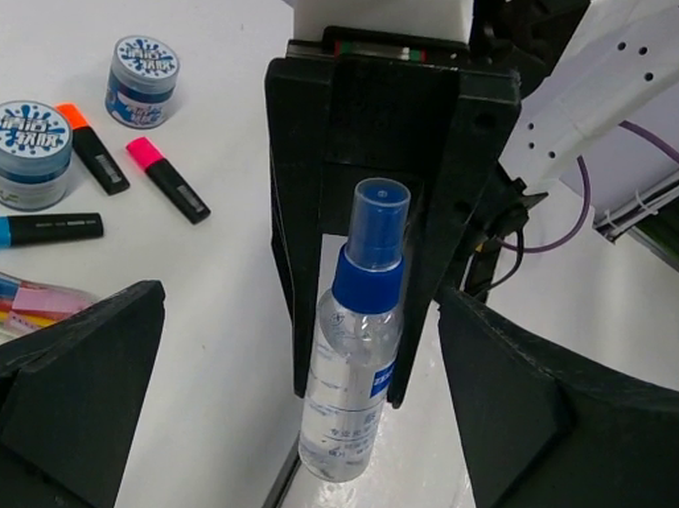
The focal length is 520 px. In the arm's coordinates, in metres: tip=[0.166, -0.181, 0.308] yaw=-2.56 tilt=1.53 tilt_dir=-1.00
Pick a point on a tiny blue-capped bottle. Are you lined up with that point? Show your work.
Tiny blue-capped bottle: pixel (358, 317)
Where the gripper would land if lowered straight down: (133, 492)
Gap right in the image ≈ 0.027 m
Gap up in the image ≈ 0.007 m
Image right, in the arm's axes = (cos(yaw), sin(yaw)) = (cos(-2.56), sin(-2.56)) = (-0.836, -0.549)
Image up, in the arm's axes = (-sin(yaw), cos(yaw)) = (0.549, -0.836)
Move = gap right · image right + gap up · image up = 0.027 · (-0.836, -0.549) + 0.007 · (0.549, -0.836) = (-0.019, -0.021) m
Goal = tip + move = (0.166, -0.181) + (-0.019, -0.021) = (0.147, -0.202) m
Distance to move = √((-0.019)² + (-0.021)²) = 0.028 m
Lined up (within 0.02 m)? 0.028 ≥ 0.02, so no
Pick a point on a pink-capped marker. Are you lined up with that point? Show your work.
Pink-capped marker: pixel (143, 152)
Where the gripper would land if lowered straight down: (133, 492)
Gap right in the image ≈ -0.060 m
Gap up in the image ≈ 0.302 m
Image right, in the arm's axes = (cos(yaw), sin(yaw)) = (cos(-2.56), sin(-2.56)) = (-0.836, -0.549)
Image up, in the arm's axes = (-sin(yaw), cos(yaw)) = (0.549, -0.836)
Move = gap right · image right + gap up · image up = -0.060 · (-0.836, -0.549) + 0.302 · (0.549, -0.836) = (0.216, -0.220) m
Goal = tip + move = (0.166, -0.181) + (0.216, -0.220) = (0.382, -0.401) m
Distance to move = √(0.216² + (-0.220)²) = 0.308 m
Lined up (within 0.02 m)? 0.308 ≥ 0.02, so no
